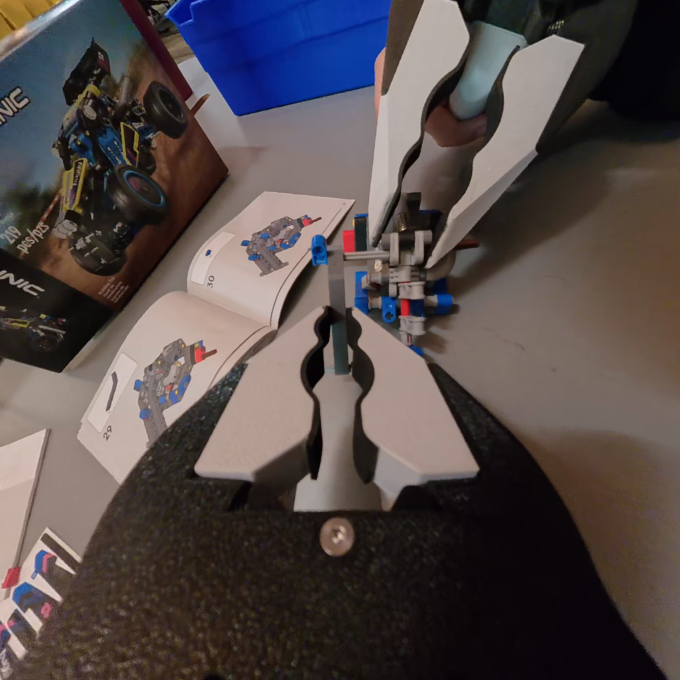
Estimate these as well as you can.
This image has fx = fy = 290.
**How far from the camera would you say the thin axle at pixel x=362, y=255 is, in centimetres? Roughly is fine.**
~15 cm

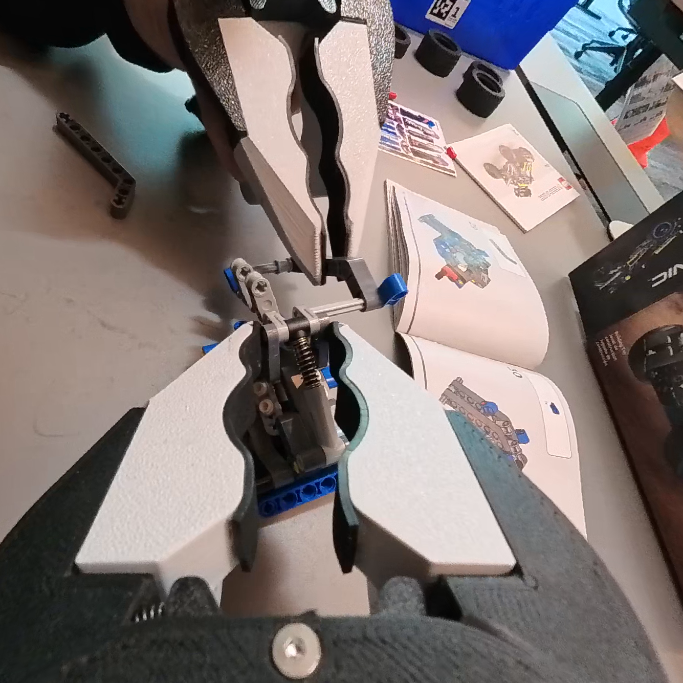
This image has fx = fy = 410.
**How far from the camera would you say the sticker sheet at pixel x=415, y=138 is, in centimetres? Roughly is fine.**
~37 cm

